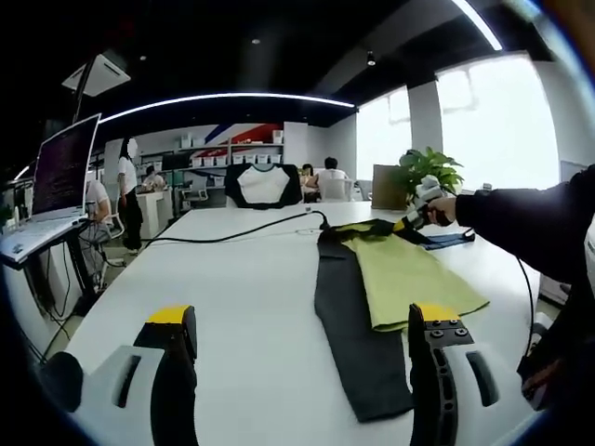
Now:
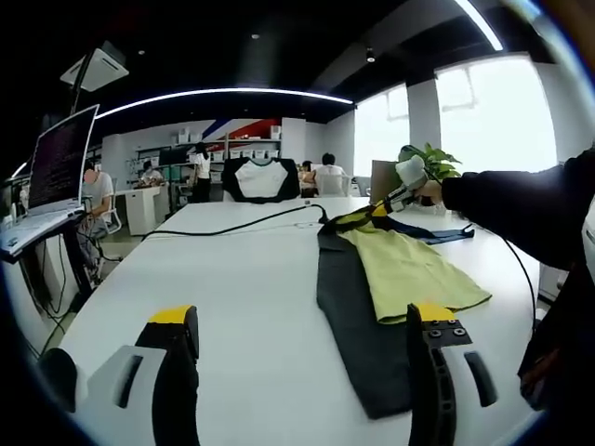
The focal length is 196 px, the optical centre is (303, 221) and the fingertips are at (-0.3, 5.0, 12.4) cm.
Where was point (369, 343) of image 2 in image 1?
[363, 350]
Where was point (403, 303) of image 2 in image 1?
[401, 308]
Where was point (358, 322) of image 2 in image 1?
[353, 330]
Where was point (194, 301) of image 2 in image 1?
[193, 303]
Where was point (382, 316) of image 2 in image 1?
[377, 323]
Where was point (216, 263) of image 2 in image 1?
[217, 270]
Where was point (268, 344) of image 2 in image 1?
[265, 350]
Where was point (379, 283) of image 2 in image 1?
[377, 291]
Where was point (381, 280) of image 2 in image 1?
[379, 287]
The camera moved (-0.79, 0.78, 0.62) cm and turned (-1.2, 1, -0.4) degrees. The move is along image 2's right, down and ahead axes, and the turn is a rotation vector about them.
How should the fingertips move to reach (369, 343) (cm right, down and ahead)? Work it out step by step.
Match in image 1: (363, 350)
Lens distortion: too large to triangulate
Estimated depth ≈ 15.4 cm
Right of the camera ≈ 6.3 cm
Down from the camera ≈ 11.8 cm
From the fingertips = (right, down, depth) - fingertips = (6.3, 11.8, 15.4) - (-0.3, 5.0, 12.4) = (6.6, 6.8, 3.0) cm
Would the fingertips close on that exact spot? no
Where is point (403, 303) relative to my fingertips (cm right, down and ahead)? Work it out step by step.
Match in image 1: (401, 308)
Lens distortion: too large to triangulate
Estimated depth ≈ 20.2 cm
Right of the camera ≈ 12.3 cm
Down from the camera ≈ 10.1 cm
From the fingertips = (right, down, depth) - fingertips = (12.3, 10.1, 20.2) - (-0.3, 5.0, 12.4) = (12.6, 5.1, 7.8) cm
Would the fingertips close on that exact spot? no
